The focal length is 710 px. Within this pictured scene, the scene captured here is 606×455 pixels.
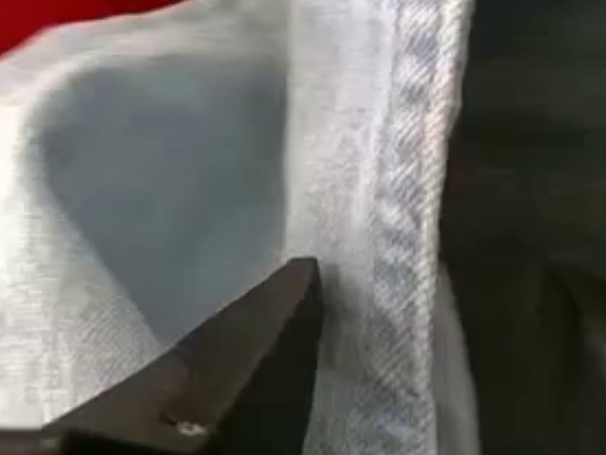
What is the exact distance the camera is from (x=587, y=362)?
0.274 feet

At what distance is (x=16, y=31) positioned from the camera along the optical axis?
0.266m

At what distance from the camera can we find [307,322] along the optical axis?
0.096 m

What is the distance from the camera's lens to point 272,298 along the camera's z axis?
0.090m

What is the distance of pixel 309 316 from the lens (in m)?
0.096

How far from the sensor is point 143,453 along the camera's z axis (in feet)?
0.156

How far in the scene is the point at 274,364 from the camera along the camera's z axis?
7.9cm
